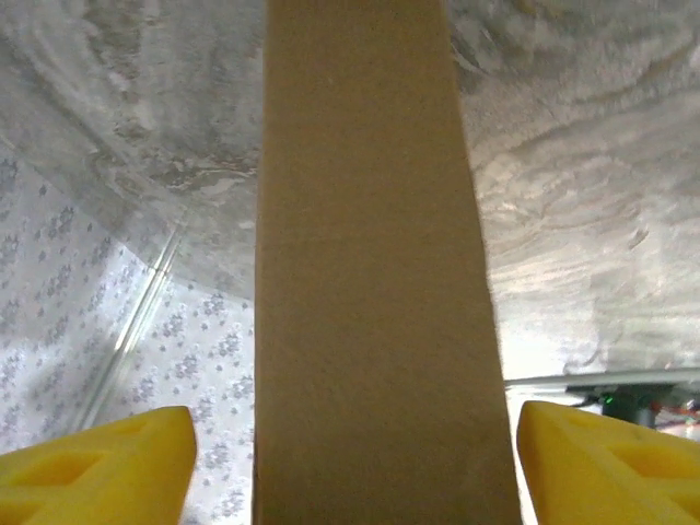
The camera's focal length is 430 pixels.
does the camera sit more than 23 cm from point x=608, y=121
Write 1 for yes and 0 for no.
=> 0
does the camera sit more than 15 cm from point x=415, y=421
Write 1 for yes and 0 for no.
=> 0
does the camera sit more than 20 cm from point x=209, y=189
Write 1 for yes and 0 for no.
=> 1
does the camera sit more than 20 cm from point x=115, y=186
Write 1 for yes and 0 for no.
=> 1
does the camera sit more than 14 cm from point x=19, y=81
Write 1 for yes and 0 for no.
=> 1
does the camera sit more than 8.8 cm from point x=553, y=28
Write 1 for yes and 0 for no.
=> 1
